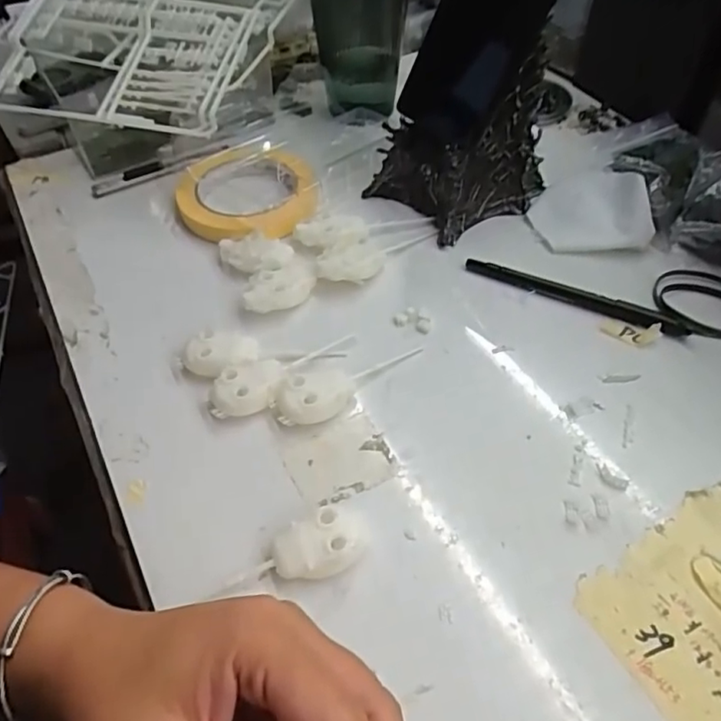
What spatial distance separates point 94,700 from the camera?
0.584 ft

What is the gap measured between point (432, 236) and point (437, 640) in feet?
0.916

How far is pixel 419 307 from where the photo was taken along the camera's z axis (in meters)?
0.390

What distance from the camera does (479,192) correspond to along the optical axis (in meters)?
0.444

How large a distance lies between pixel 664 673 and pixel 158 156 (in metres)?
0.489

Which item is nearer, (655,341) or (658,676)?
(658,676)

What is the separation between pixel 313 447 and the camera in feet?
1.079

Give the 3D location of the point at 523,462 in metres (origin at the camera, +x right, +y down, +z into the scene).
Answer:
(0.088, 0.055, 0.323)

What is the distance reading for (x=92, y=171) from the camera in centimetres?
51.1

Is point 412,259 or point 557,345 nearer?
point 557,345

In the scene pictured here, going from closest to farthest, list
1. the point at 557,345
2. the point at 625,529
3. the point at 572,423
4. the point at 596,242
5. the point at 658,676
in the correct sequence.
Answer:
1. the point at 658,676
2. the point at 625,529
3. the point at 572,423
4. the point at 557,345
5. the point at 596,242

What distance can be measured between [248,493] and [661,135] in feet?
1.318

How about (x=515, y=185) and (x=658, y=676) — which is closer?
(x=658, y=676)

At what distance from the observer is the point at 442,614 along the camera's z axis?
271 millimetres

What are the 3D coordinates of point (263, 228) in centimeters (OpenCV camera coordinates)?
(-7.1, -9.6, 43.6)

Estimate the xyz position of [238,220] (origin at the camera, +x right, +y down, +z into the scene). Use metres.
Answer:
(-0.089, -0.103, 0.439)

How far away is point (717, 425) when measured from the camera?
33.2 centimetres

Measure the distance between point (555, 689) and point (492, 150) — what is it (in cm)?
33.9

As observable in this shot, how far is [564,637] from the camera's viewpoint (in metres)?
0.265

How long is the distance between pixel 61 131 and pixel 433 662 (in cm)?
55.3

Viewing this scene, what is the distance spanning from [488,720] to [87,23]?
1.839ft

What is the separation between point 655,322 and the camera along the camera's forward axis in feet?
1.211

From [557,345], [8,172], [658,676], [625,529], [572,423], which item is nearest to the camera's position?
[658,676]
